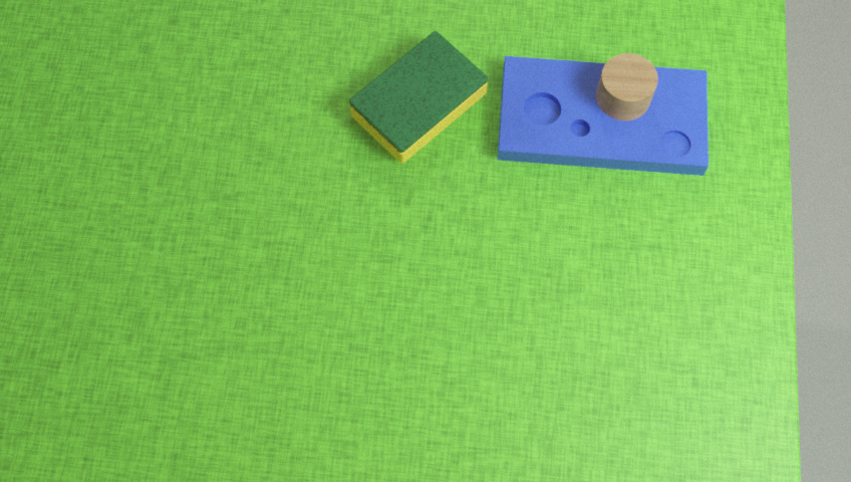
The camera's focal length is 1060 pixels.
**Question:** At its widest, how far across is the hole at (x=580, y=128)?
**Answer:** 0.6 inches.

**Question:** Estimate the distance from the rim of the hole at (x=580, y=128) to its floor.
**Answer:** 0.3 inches.

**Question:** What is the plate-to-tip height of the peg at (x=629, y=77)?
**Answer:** 1.1 inches.

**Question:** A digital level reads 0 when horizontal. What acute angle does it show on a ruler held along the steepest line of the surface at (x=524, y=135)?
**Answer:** 0 degrees.

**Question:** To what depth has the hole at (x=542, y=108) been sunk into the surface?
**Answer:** 0.3 inches.

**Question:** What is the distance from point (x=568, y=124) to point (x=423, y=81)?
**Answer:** 4.5 inches.

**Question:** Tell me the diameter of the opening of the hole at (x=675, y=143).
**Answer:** 0.9 inches.

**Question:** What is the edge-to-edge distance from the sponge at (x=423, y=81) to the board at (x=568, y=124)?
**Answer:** 0.5 inches.

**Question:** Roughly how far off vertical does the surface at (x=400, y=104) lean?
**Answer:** 90 degrees.

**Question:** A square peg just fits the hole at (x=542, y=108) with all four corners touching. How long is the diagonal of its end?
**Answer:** 1.1 inches.

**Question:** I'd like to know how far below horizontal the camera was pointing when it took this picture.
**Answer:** 67 degrees.

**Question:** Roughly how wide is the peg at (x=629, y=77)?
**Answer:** 1.6 inches.

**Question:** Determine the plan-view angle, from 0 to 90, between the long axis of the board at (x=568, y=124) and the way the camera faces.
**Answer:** 85 degrees.

